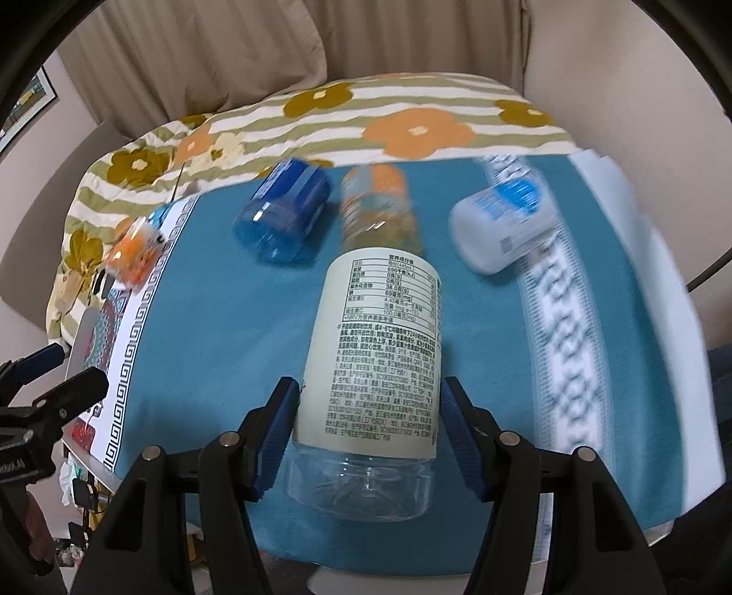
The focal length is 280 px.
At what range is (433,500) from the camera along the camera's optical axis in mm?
149

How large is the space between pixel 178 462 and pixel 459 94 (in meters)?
1.07

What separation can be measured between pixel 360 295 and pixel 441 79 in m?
1.11

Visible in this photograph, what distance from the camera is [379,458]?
0.276ft

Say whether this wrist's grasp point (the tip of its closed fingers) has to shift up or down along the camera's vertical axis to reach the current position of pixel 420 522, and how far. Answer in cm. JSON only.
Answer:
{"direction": "down", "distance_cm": 10.0}

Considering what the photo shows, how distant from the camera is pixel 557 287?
0.20 metres

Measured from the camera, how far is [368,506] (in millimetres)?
78

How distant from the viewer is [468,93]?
701 millimetres

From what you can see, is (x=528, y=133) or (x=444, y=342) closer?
(x=444, y=342)

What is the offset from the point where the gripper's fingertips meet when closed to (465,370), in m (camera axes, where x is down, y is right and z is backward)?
(0.004, 0.067, -0.055)

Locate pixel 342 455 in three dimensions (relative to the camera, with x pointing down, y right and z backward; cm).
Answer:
(4.7, -0.8, -8.5)

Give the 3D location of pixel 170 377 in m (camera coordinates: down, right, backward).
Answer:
(0.063, -0.188, -0.217)

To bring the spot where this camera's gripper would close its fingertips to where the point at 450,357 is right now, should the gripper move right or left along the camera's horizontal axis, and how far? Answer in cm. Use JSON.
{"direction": "right", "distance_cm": 5.8}

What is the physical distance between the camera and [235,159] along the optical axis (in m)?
0.73

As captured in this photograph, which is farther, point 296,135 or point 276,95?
point 276,95

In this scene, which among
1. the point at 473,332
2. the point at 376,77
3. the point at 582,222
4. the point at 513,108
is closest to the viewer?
the point at 473,332

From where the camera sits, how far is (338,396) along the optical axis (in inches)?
3.66

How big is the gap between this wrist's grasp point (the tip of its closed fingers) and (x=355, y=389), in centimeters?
3.8

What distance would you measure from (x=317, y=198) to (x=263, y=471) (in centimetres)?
22.2

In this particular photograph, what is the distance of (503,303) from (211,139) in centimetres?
116.2

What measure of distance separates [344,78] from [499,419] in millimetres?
1395

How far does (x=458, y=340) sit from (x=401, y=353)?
0.355ft

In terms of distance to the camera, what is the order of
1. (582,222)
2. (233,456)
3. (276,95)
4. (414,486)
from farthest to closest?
(276,95), (582,222), (414,486), (233,456)

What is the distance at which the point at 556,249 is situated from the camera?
21.2cm

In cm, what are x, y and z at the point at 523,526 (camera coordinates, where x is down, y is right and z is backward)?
(4.6, 3.4, -4.0)

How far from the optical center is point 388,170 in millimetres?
206

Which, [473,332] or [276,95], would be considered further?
[276,95]
